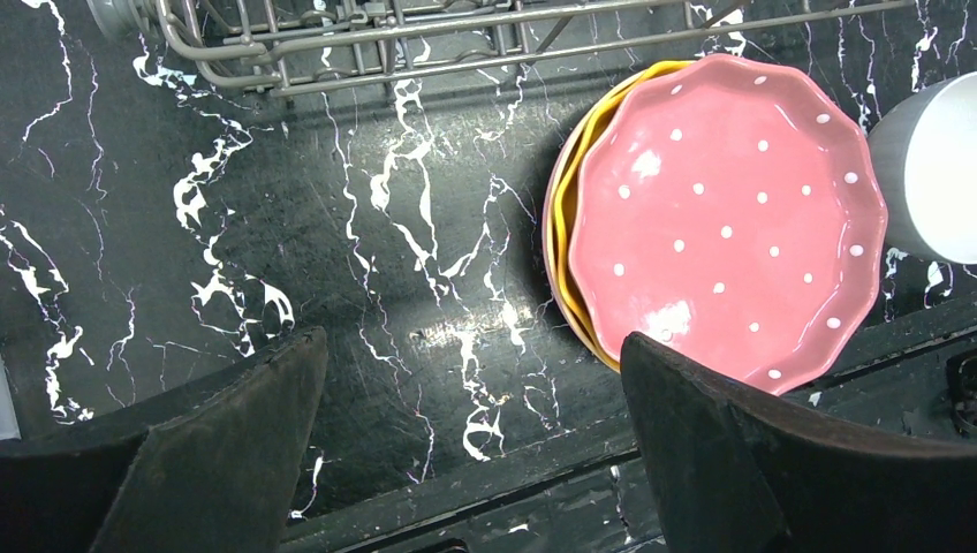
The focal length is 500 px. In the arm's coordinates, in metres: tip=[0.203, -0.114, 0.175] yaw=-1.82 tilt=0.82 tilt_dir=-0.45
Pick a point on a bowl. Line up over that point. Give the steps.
Bowl: pixel (924, 135)
Where the gripper would land: (420, 290)
Offset right in the image ≈ 0.293 m
Offset up in the image ≈ 0.093 m
Image right, in the arm's axes = (cos(yaw), sin(yaw)) = (cos(-1.82), sin(-1.82)) = (-0.247, -0.969)
Image up, in the arm's axes = (-sin(yaw), cos(yaw)) = (0.969, -0.247)
Move = offset right · image right + offset up · image up = 0.293 · (-0.247, -0.969) + 0.093 · (0.969, -0.247) = (0.018, -0.307) m
Goal = tip + move = (0.203, -0.114) + (0.018, -0.307) = (0.221, -0.421) m
Distance to move = √(0.018² + (-0.307)²) = 0.308 m
Already lined up (within 0.02 m)? 0.308 ≥ 0.02, so no
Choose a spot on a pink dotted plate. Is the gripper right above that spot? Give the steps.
Pink dotted plate: pixel (731, 225)
Where the gripper would land: (420, 290)
Offset right in the image ≈ 0.177 m
Offset up in the image ≈ 0.040 m
Image right, in the arm's axes = (cos(yaw), sin(yaw)) = (cos(-1.82), sin(-1.82)) = (-0.247, -0.969)
Image up, in the arm's axes = (-sin(yaw), cos(yaw)) = (0.969, -0.247)
Move = offset right · image right + offset up · image up = 0.177 · (-0.247, -0.969) + 0.040 · (0.969, -0.247) = (-0.005, -0.181) m
Goal = tip + move = (0.203, -0.114) + (-0.005, -0.181) = (0.198, -0.295) m
Distance to move = √((-0.005)² + (-0.181)²) = 0.181 m
Lined up (within 0.02 m)? 0.181 ≥ 0.02, so no
